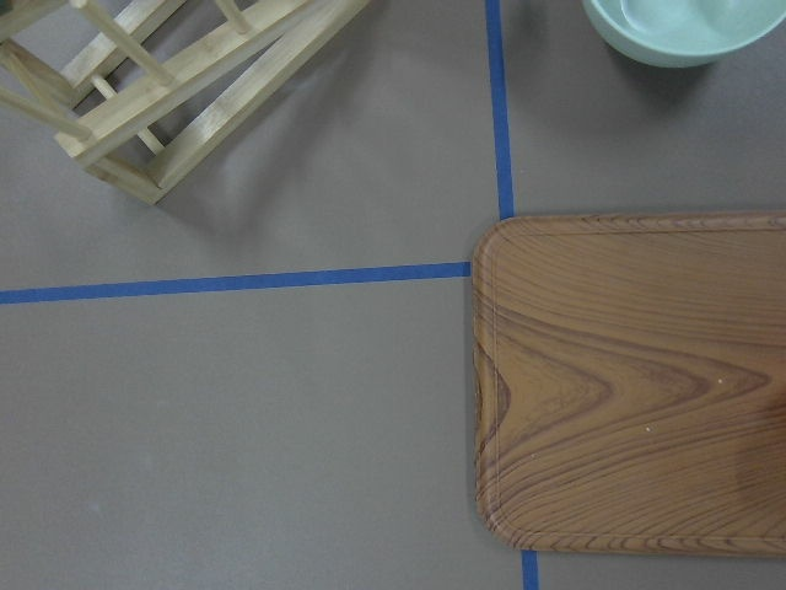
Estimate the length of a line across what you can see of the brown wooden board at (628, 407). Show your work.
Real size ≈ 21.1 cm
Endpoints: (628, 216), (628, 552)
Size in the image = 552 − 216 = 336 px
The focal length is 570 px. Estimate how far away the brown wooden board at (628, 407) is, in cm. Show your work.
Distance = focal length × real size / size in the image = 570 × 21.1 / 336 = 35.8 cm
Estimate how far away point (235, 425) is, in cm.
39.5
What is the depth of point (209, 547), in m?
0.39
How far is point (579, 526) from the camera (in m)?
0.36
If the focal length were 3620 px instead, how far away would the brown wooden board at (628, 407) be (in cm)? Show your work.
Distance = focal length × real size / size in the image = 3620 × 21.1 / 336 = 227.3 cm
